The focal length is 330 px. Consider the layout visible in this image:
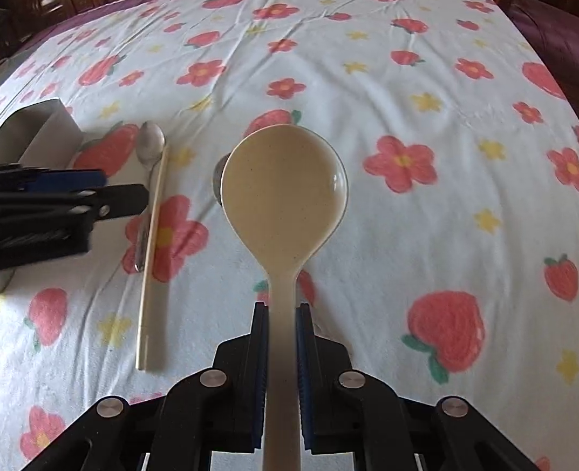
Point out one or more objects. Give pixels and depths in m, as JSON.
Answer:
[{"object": "beige plastic ladle", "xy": [284, 187], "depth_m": 0.140}]

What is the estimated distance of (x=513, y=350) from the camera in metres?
0.15

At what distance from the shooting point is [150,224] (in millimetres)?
227

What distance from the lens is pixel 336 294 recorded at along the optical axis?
0.621ft

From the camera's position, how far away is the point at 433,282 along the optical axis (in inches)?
7.29

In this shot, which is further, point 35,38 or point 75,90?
point 35,38

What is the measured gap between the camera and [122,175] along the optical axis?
0.26 metres

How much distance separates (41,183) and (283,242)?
0.511 feet

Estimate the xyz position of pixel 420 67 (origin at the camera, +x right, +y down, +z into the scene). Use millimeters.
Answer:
(138, -175, 298)

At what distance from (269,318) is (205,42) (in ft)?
1.31

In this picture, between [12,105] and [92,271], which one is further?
[12,105]

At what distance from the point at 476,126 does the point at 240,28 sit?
32.7cm

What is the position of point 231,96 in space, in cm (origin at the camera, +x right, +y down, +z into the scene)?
(-5.6, -13.4, 29.9)

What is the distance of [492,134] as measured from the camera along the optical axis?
0.789 feet

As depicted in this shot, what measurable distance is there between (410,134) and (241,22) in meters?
0.31

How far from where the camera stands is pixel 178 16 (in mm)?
459

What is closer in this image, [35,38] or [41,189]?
[41,189]

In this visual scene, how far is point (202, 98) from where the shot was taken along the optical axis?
1.001 ft
